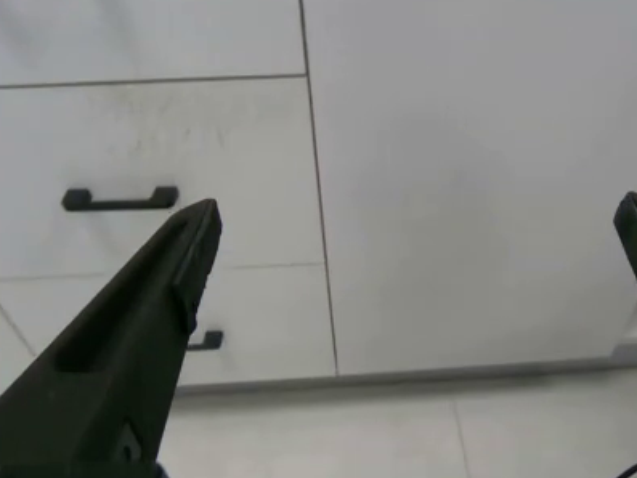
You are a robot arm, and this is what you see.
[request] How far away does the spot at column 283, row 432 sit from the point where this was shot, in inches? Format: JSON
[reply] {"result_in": 29.4}
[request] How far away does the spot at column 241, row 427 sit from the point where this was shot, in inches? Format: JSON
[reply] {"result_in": 29.9}
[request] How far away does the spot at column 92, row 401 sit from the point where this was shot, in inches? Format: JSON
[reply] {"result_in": 3.0}
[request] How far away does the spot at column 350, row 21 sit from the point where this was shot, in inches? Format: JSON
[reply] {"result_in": 15.9}
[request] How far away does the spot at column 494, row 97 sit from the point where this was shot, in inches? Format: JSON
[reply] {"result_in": 17.2}
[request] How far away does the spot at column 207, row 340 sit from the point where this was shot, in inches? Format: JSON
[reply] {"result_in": 25.0}
